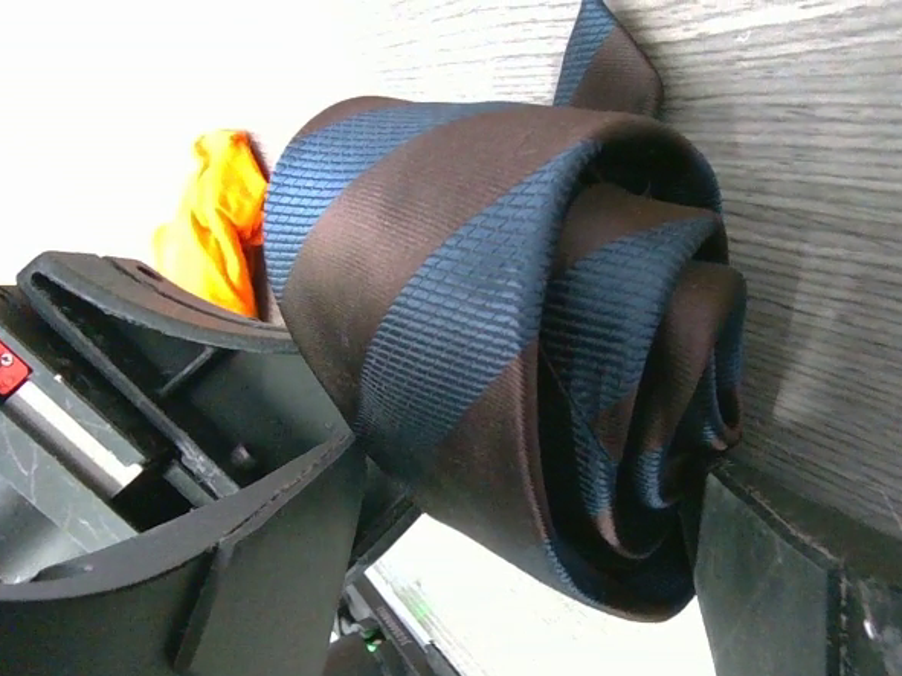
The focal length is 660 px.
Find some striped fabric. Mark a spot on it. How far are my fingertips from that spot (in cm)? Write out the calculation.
Where the fingertips would meet: at (517, 454), depth ≈ 14.9 cm
Striped fabric: at (508, 289), depth ≈ 8.6 cm
Forward = object depth − fingertip depth = 8.6 − 14.9 = -6.3 cm
Right of the fingertips ≈ 0.0 cm
Down from the fingertips ≈ -2.9 cm
Total distance = √(forward² + right² + down²) = √((-6.3)² + 0.0² + (-2.9)²) = 6.9 cm
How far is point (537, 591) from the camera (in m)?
0.225
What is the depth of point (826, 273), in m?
0.114
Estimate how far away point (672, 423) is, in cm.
9.6
